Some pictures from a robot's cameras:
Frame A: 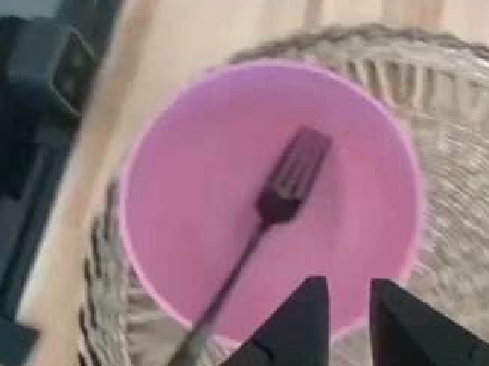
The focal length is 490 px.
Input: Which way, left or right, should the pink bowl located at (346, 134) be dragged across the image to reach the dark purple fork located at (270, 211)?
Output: Left.
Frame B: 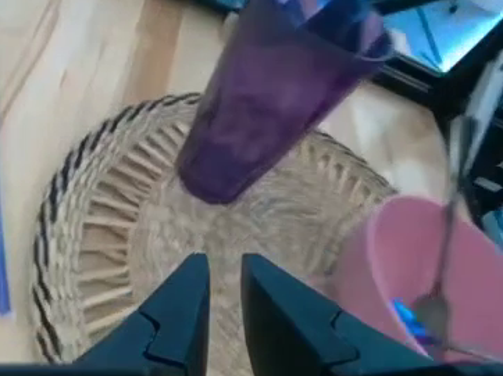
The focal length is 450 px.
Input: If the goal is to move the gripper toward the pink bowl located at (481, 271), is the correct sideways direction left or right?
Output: Right.
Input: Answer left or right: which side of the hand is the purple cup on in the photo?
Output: Right.
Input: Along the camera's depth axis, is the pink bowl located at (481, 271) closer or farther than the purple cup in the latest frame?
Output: Farther.
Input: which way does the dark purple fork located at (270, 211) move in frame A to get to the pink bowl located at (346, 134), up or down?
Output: Up.
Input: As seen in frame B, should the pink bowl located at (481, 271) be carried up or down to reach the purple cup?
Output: Up.
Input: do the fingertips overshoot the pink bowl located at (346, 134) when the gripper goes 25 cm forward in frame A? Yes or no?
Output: Yes.
